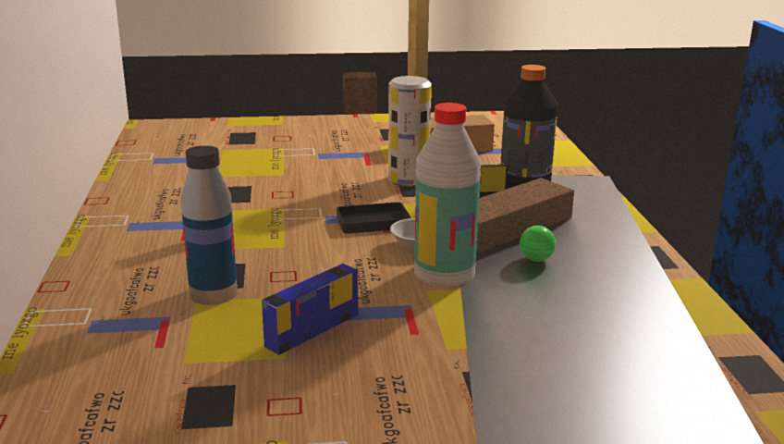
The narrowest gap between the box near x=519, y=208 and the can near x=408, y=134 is 13.7 centimeters.
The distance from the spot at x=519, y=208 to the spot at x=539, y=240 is 7.2 centimeters.
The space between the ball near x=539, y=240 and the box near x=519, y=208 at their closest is 3.0 centimeters.
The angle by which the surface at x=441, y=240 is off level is 90 degrees.
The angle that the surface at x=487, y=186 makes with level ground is 90 degrees.
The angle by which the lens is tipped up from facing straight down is 67 degrees.
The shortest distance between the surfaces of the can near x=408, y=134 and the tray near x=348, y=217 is 7.8 centimeters.
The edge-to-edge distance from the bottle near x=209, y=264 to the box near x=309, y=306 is 9.0 centimeters.
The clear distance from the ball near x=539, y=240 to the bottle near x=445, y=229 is 5.4 centimeters.
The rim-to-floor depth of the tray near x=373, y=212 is 1.0 centimeters.
